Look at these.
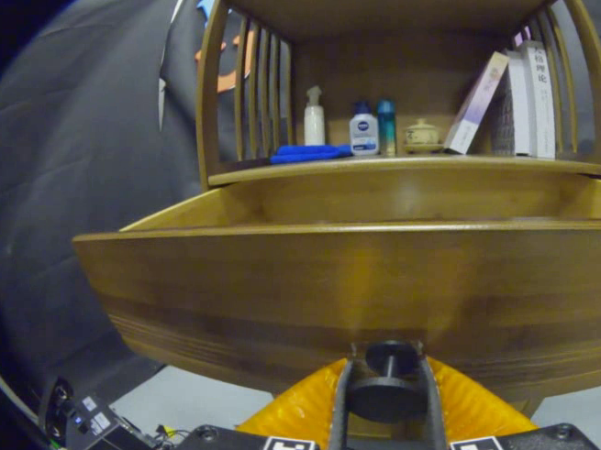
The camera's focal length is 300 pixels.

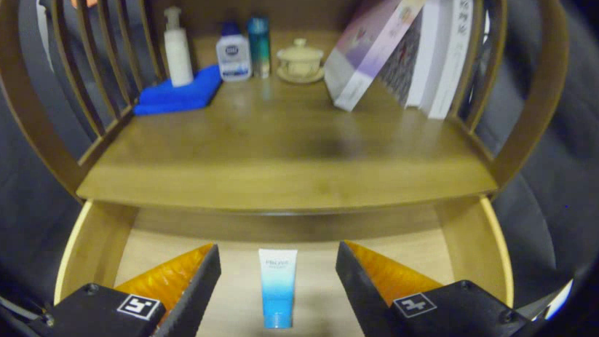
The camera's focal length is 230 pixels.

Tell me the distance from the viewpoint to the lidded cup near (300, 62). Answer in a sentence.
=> The distance from the camera to the lidded cup near (300, 62) comes out to 34.7cm.
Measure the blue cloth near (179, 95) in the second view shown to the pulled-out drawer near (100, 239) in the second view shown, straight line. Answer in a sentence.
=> The distance of the blue cloth near (179, 95) in the second view shown from the pulled-out drawer near (100, 239) in the second view shown is about 28.0cm.
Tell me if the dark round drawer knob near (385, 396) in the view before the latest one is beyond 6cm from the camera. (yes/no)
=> Yes.
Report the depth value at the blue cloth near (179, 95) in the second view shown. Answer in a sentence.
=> From where the picture was taken, the blue cloth near (179, 95) in the second view shown is about 32.1cm away.
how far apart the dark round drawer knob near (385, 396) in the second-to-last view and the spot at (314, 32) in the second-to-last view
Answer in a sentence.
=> The spot at (314, 32) in the second-to-last view lies at a distance from the dark round drawer knob near (385, 396) in the second-to-last view of about 75.8cm.
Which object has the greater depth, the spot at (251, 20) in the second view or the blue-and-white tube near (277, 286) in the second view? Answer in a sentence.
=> Comparing how far the spot at (251, 20) in the second view and the blue-and-white tube near (277, 286) in the second view are from the camera, the farther is the spot at (251, 20) in the second view.
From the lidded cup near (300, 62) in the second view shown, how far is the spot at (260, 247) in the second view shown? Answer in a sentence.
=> The distance of the lidded cup near (300, 62) in the second view shown from the spot at (260, 247) in the second view shown is about 32.6cm.
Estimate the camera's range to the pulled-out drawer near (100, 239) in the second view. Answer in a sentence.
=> Measured from the camera, the pulled-out drawer near (100, 239) in the second view is 20.7cm away.
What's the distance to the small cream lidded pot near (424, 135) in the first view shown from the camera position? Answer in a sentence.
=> The depth of the small cream lidded pot near (424, 135) in the first view shown is 51.8cm.
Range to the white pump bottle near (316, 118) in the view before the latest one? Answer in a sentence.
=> The white pump bottle near (316, 118) in the view before the latest one is at a depth of 61.8cm.
